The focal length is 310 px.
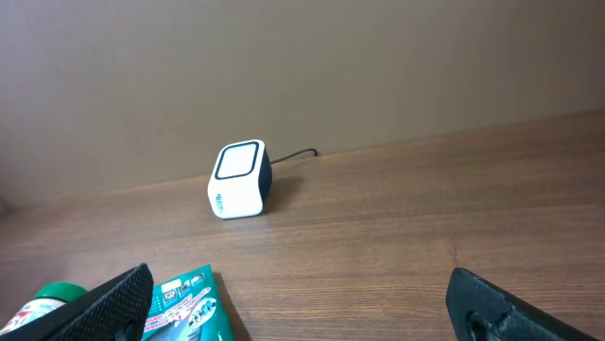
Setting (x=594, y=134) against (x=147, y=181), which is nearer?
(x=594, y=134)

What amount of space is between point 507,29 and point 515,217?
0.32 m

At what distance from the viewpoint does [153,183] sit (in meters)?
0.75

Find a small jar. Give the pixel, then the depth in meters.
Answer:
[47,302], 0.324 meters

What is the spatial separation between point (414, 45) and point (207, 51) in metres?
0.37

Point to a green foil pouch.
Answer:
[190, 303]

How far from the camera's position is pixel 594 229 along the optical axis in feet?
1.02

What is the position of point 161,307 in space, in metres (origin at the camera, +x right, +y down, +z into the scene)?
(-0.154, 0.153, 0.338)

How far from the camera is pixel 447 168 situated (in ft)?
1.57

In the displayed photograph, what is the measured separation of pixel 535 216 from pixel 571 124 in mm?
267

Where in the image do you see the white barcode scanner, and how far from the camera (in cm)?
[238,180], 48.4 cm

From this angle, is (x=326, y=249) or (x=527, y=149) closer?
(x=326, y=249)

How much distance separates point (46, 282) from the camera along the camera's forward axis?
1.573ft

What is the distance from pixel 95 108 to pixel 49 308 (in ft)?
1.58

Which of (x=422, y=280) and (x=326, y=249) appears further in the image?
(x=326, y=249)

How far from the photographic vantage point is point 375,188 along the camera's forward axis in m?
0.48

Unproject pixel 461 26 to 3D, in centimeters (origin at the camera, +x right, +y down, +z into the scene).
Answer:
(26.1, -22.9, 49.0)

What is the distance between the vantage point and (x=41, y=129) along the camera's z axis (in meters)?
0.72

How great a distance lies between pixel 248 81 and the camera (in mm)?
588

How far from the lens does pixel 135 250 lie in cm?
49.8
